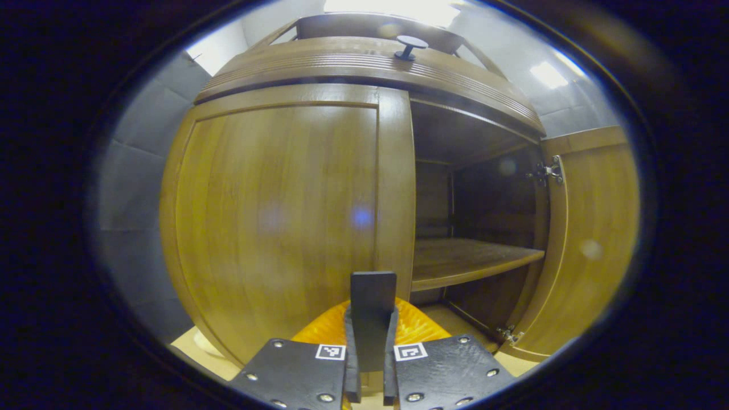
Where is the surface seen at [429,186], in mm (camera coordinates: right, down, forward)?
(172, -66, 452)

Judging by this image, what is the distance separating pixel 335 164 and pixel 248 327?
0.208 meters

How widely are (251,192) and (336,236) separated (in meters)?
0.084

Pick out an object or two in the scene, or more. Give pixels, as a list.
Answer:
- dark knob (410, 45)
- shelf (467, 259)

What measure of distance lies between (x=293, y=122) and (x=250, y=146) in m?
0.047

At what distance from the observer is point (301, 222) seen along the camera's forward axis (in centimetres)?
13.7

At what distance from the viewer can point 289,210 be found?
13.6 cm

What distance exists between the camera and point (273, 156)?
137mm

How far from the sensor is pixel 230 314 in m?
0.119

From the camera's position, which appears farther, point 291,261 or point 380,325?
point 291,261

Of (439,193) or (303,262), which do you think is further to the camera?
(439,193)

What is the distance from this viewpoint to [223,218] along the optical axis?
12.8cm

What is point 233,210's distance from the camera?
0.427 ft

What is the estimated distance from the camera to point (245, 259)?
0.128 metres

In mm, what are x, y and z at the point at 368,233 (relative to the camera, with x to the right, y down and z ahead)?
(3, 22, 141)

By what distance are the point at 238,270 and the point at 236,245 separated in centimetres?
2.7

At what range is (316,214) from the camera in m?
0.139

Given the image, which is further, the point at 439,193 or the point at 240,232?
the point at 439,193
